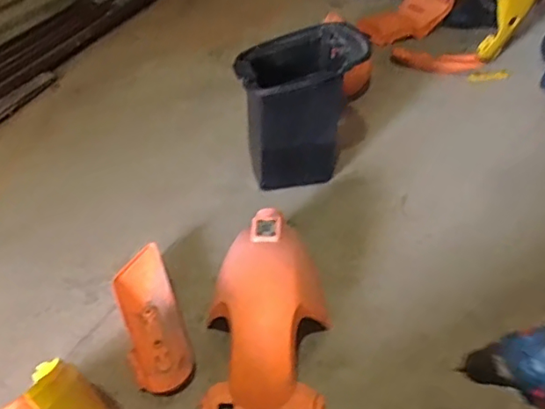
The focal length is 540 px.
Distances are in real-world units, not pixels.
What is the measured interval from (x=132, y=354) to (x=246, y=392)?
25.5cm

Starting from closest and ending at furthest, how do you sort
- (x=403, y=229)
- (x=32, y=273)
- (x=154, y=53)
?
(x=32, y=273)
(x=403, y=229)
(x=154, y=53)

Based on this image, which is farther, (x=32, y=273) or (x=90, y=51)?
(x=90, y=51)

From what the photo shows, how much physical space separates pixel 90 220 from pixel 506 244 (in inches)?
41.10

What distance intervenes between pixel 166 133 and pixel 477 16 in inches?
53.71

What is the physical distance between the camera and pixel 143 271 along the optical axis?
3.682ft

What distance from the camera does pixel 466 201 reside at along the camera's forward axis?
140.2 centimetres

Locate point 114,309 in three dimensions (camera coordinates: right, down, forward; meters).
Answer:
(-0.323, 0.214, 1.097)

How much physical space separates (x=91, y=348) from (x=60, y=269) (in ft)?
0.812

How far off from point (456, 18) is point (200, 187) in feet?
4.565

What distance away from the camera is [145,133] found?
1.674 metres

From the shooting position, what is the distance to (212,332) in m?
1.036

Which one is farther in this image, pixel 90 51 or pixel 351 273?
pixel 90 51

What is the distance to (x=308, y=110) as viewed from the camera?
1.212m

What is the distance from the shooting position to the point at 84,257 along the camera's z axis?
1244 mm

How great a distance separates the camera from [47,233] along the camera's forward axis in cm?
131.6

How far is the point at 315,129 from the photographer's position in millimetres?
1264

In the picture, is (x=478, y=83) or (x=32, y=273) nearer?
(x=32, y=273)

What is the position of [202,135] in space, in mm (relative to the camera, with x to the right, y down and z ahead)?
(-209, -208, 1612)

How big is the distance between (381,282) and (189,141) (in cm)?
72.5

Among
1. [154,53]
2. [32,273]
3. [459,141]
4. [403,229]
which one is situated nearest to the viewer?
[32,273]

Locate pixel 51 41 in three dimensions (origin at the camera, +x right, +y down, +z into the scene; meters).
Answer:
(-0.805, -0.592, 1.955)

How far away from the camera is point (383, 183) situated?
4.692 feet
